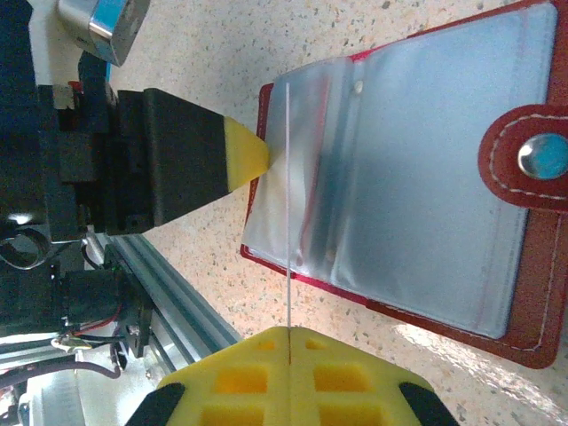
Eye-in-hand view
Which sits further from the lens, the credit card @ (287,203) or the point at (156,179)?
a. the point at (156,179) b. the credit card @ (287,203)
b
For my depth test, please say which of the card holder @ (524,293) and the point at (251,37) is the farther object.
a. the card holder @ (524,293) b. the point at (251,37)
b
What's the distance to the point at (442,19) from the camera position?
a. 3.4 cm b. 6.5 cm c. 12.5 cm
c
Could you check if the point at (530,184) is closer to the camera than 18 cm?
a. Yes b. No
a
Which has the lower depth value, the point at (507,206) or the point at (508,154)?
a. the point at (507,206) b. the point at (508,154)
b
